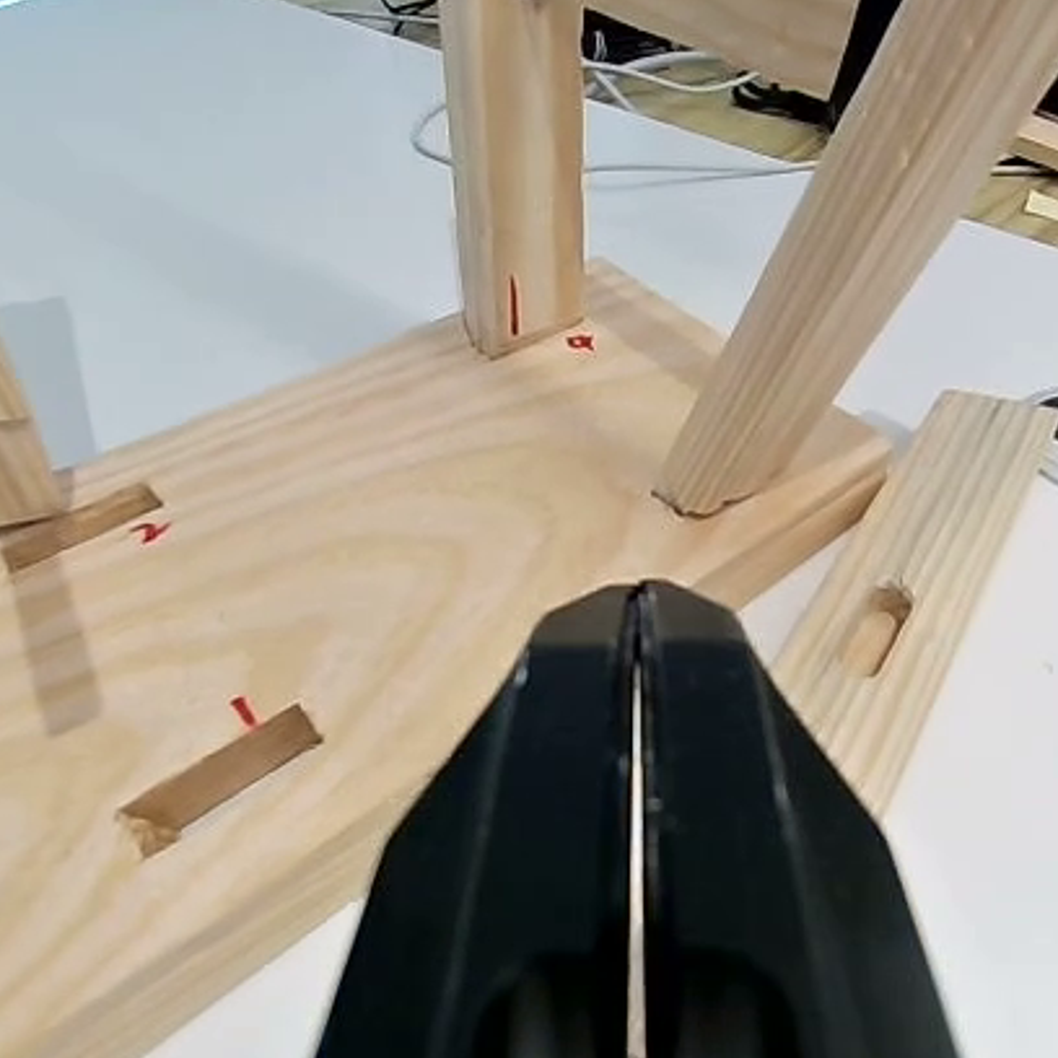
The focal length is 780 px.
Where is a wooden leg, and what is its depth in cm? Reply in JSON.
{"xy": [509, 42], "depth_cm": 19.6}
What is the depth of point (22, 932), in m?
0.136
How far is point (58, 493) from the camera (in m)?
0.197
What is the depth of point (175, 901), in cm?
14.0
